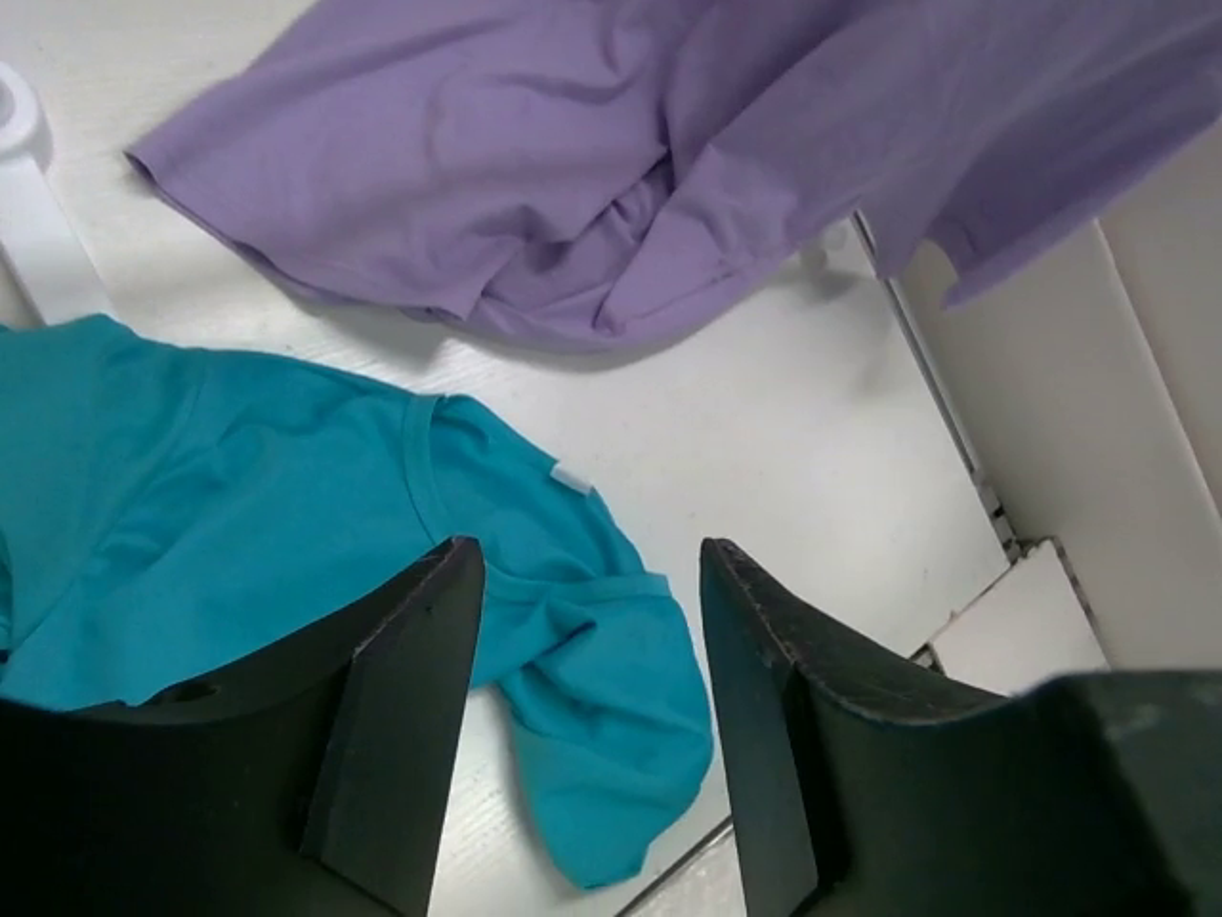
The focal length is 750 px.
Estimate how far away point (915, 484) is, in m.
0.61
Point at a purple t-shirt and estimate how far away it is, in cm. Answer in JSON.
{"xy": [545, 172], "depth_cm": 46.5}
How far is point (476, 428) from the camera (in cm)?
43.6
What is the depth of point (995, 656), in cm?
60.8
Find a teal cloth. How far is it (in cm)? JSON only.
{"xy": [201, 501], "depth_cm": 34.5}
